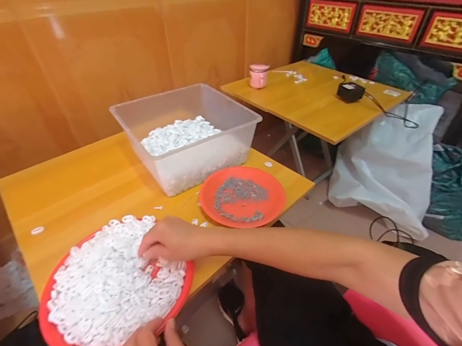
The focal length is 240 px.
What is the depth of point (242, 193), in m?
0.586
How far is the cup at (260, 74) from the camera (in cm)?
108.4
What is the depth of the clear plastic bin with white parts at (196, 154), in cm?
67.7
